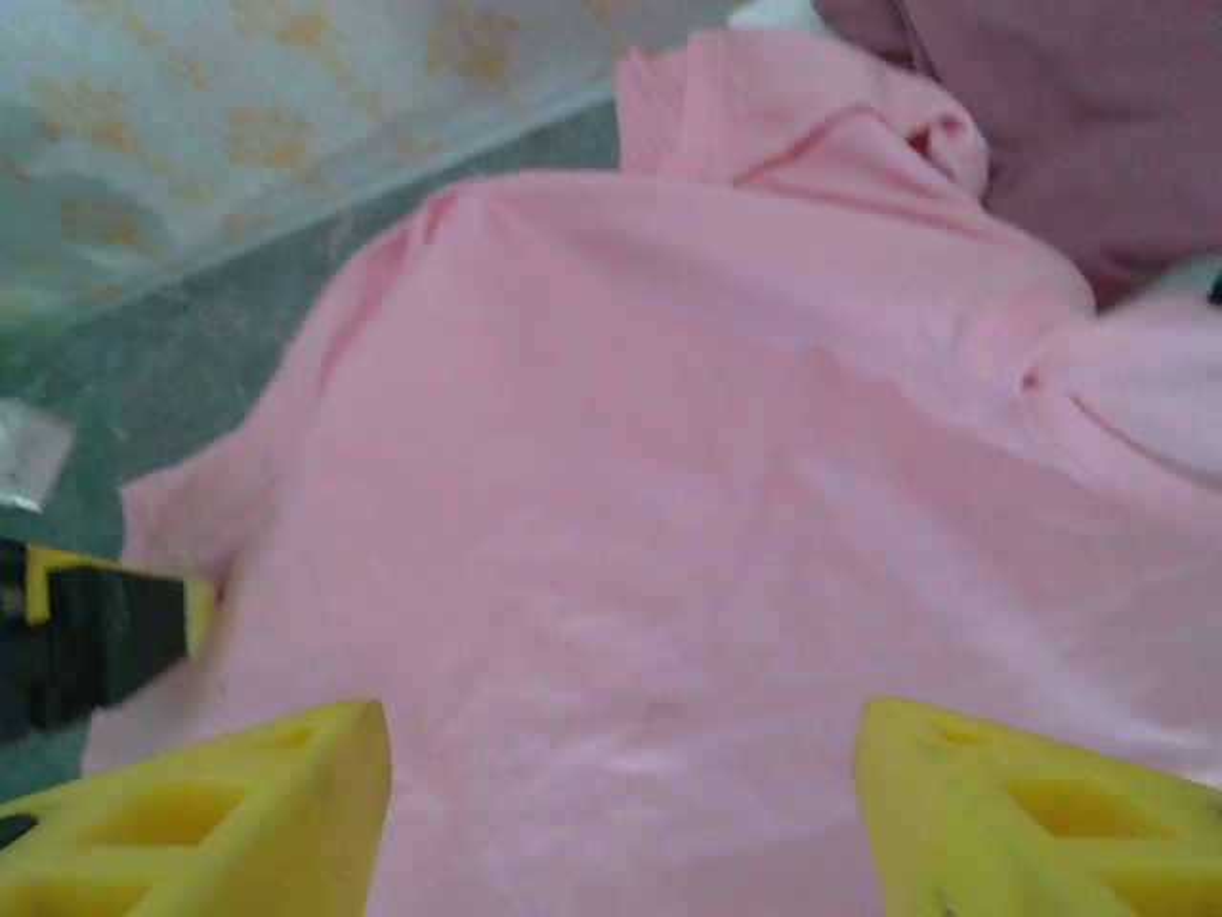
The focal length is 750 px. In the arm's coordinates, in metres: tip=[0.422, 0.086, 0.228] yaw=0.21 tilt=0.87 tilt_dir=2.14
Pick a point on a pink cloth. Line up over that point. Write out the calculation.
Pink cloth: at (652, 467)
Where the gripper would land: (836, 722)
Offset right in the picture ~ -0.068 m
Offset up in the picture ~ 0.107 m
Picture right, in the arm's axes = (cos(yaw), sin(yaw)) = (cos(0.21), sin(0.21)) = (0.978, 0.208)
Picture up, in the arm's axes = (-sin(yaw), cos(yaw)) = (-0.208, 0.978)
Move = offset right * picture right + offset up * picture up = -0.068 * (0.978, 0.208) + 0.107 * (-0.208, 0.978) = (-0.089, 0.091) m
Goal = tip + move = (0.422, 0.086) + (-0.089, 0.091) = (0.333, 0.177) m
Distance to move = sqrt((-0.089)**2 + 0.091**2) = 0.127 m
Lined up to begin with (within 0.02 m)? 0.127 >= 0.02, so no
